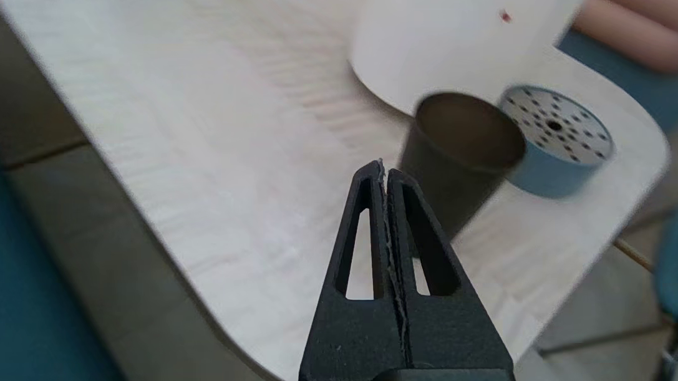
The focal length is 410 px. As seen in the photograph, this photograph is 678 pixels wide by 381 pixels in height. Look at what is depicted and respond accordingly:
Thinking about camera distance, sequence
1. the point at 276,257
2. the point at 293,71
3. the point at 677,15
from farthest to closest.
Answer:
the point at 677,15, the point at 293,71, the point at 276,257

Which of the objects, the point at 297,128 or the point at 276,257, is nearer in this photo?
the point at 276,257

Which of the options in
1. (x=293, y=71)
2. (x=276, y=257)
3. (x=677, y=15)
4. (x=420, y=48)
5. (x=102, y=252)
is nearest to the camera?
(x=276, y=257)

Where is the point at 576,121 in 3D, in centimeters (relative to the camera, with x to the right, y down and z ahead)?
(25.7, -7.5, 43.5)

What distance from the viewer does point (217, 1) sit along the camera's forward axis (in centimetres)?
57.6

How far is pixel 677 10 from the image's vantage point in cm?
95.2

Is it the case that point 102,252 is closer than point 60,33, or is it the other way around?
point 60,33

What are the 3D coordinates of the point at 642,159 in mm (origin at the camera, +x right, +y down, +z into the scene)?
(385, -39, 506)

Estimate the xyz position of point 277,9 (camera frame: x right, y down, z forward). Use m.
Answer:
(-0.090, -0.265, 0.592)

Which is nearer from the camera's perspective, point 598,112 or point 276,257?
point 276,257

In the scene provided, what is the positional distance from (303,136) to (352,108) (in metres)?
0.079

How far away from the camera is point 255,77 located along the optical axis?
47.3 cm

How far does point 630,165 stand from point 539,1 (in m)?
0.276

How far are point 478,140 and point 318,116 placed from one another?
194mm

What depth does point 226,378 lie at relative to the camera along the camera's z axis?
40.05 inches

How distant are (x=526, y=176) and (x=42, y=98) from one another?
1387mm

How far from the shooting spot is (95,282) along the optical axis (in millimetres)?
1110

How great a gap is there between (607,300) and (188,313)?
1.369m

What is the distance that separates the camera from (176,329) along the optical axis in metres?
1.071

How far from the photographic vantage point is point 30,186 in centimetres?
127.4

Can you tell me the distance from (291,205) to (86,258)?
1.057 meters

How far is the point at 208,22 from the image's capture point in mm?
536

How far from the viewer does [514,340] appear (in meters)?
0.302
